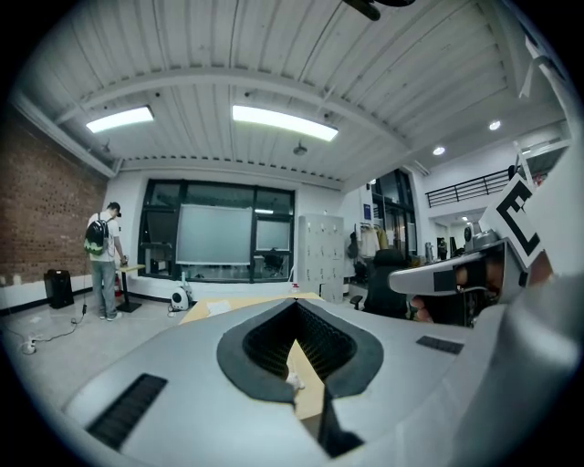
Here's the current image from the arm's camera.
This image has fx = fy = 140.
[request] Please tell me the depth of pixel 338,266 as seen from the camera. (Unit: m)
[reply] 2.644 m
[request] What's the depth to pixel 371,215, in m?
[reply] 3.697 m
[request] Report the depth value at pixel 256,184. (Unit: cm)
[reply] 298.5 cm
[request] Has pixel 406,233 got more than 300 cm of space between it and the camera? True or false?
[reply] true
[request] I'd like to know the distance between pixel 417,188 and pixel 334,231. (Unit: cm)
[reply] 607.1 cm
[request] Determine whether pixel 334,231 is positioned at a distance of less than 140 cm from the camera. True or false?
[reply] false
